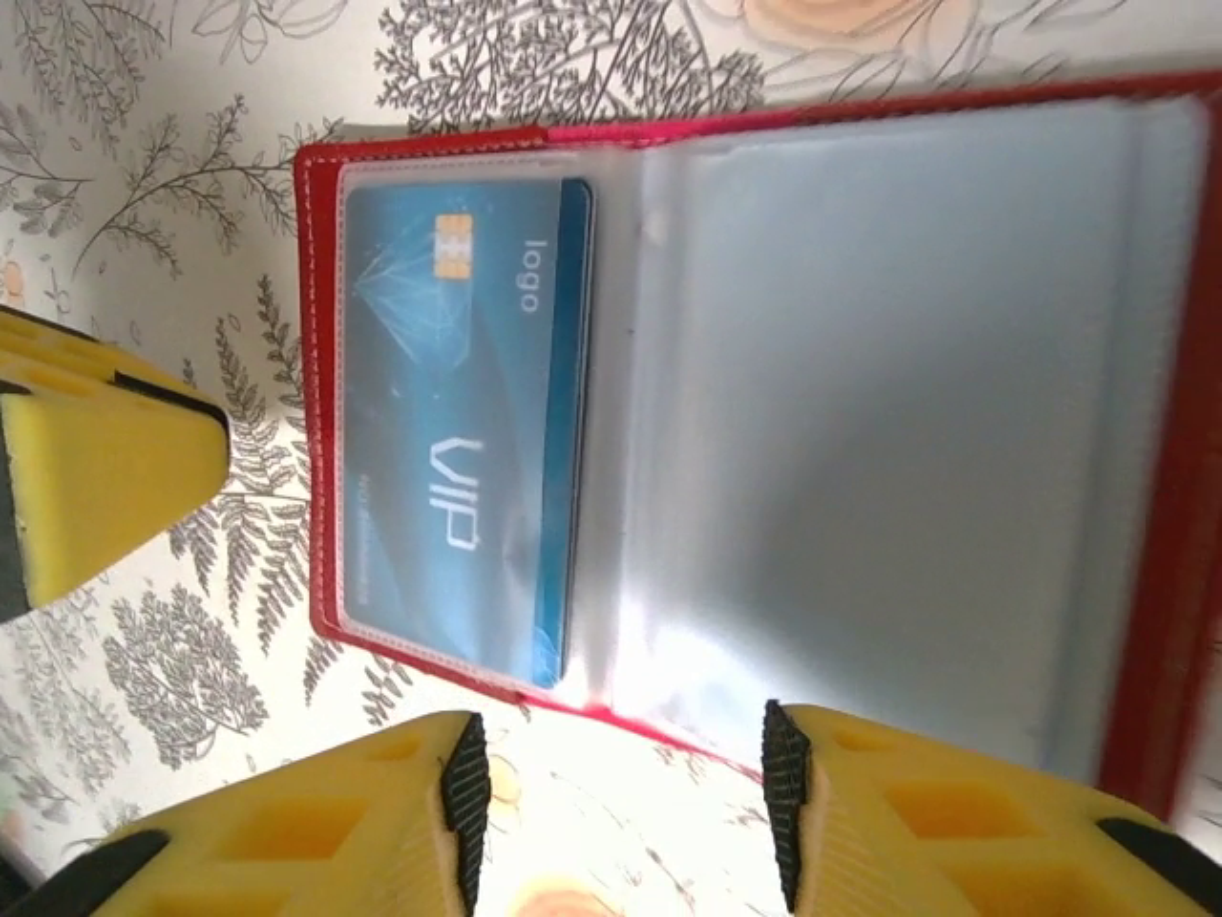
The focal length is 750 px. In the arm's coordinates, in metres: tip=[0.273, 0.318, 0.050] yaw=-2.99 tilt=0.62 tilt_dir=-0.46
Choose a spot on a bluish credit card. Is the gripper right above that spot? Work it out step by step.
Bluish credit card: at (464, 272)
Where the gripper would land: (714, 667)
Gap right in the picture ≈ -0.045 m
Gap up in the picture ≈ 0.065 m
Picture right, in the arm's axes = (cos(yaw), sin(yaw)) = (cos(-2.99), sin(-2.99)) = (-0.989, -0.151)
Picture up, in the arm's axes = (-sin(yaw), cos(yaw)) = (0.151, -0.989)
Move = gap right × picture right + gap up × picture up = -0.045 × (-0.989, -0.151) + 0.065 × (0.151, -0.989) = (0.054, -0.057) m
Target = tip + move = (0.273, 0.318) + (0.054, -0.057) = (0.327, 0.261) m
Distance to move = √(0.054² + (-0.057)²) = 0.079 m
Lined up (within 0.02 m)? 0.079 ≥ 0.02, so no
